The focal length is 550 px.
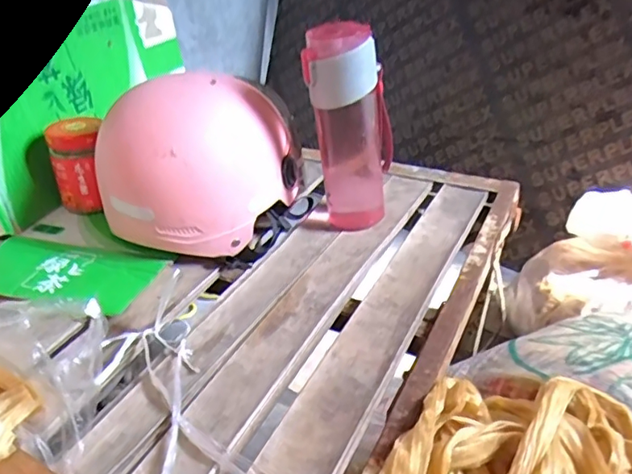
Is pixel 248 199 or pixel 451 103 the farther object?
pixel 451 103

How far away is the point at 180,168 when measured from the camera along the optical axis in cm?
55.0

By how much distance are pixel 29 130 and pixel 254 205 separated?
1.020 ft

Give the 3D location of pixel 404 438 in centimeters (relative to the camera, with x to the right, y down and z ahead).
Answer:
(6.4, 14.7, 40.2)

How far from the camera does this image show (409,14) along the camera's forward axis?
1383mm

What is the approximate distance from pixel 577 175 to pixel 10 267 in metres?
1.083

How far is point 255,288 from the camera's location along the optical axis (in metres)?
0.571

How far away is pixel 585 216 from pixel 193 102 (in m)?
0.752

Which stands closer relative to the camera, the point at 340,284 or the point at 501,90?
the point at 340,284

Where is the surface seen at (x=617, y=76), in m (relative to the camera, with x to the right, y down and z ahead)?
(0.609, -0.325, 1.120)

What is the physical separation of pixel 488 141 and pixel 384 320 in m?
0.897

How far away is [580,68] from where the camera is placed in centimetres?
116.4

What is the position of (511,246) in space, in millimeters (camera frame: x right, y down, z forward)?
(456, 22, 1292)

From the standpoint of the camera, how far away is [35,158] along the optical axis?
685 millimetres

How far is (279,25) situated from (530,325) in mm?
1120

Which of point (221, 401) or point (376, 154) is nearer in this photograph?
point (221, 401)

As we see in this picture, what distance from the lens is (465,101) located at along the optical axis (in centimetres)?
130.6

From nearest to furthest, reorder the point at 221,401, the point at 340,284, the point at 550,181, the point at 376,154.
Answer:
the point at 221,401 → the point at 340,284 → the point at 376,154 → the point at 550,181

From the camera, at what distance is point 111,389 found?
1.685 ft

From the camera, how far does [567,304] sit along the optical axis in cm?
95.3

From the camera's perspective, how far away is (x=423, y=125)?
4.532 ft

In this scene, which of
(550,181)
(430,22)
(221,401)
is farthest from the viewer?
(430,22)

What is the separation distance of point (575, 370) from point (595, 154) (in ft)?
2.409
